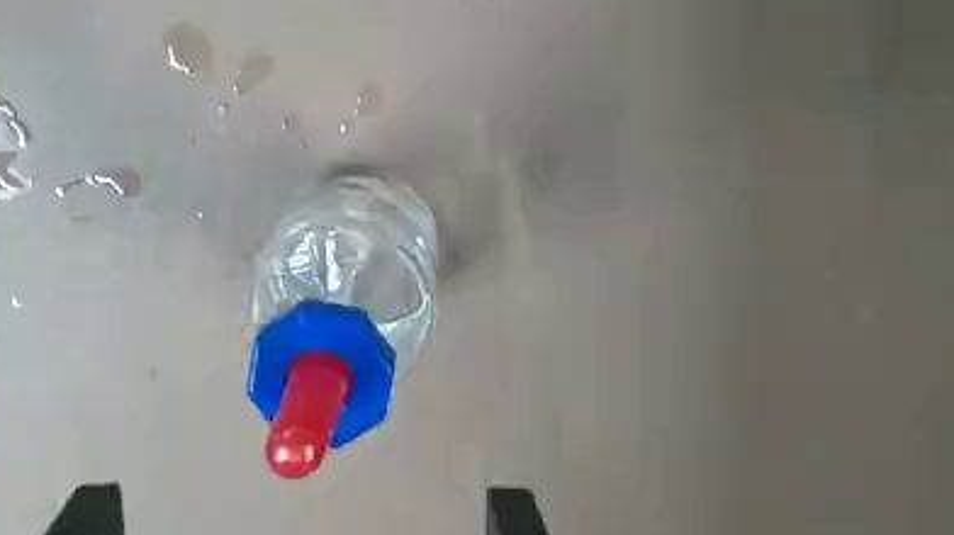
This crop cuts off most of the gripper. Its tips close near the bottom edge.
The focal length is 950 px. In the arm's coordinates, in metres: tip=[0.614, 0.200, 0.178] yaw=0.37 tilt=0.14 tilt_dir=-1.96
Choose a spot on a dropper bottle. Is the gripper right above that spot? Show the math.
Dropper bottle: at (346, 266)
Going straight down, the gripper lands at: (354, 359)
Offset right in the picture ≈ -0.006 m
Offset up in the picture ≈ 0.011 m
Picture right, in the arm's axes = (cos(yaw), sin(yaw)) = (cos(0.37), sin(0.37)) = (0.932, 0.362)
Picture up, in the arm's axes = (-sin(yaw), cos(yaw)) = (-0.362, 0.932)
Move = offset right × picture right + offset up × picture up = -0.006 × (0.932, 0.362) + 0.011 × (-0.362, 0.932) = (-0.010, 0.008) m
Goal = tip + move = (0.614, 0.200) + (-0.010, 0.008) = (0.604, 0.208) m
Distance to move = √((-0.010)² + 0.008²) = 0.013 m
Lined up (within 0.02 m)? 0.013 < 0.02, so yes
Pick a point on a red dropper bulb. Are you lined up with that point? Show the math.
Red dropper bulb: at (307, 419)
Going straight down, the gripper lands at: (354, 359)
Offset right in the picture ≈ -0.007 m
Offset up in the picture ≈ -0.005 m
Picture right, in the arm's axes = (cos(yaw), sin(yaw)) = (cos(0.37), sin(0.37)) = (0.932, 0.362)
Picture up, in the arm's axes = (-sin(yaw), cos(yaw)) = (-0.362, 0.932)
Move = offset right × picture right + offset up × picture up = -0.007 × (0.932, 0.362) + (-0.005) × (-0.362, 0.932) = (-0.005, -0.007) m
Goal = tip + move = (0.614, 0.200) + (-0.005, -0.007) = (0.609, 0.193) m
Distance to move = √((-0.005)² + (-0.007)²) = 0.009 m
Lined up (within 0.02 m)? 0.009 < 0.02, so yes
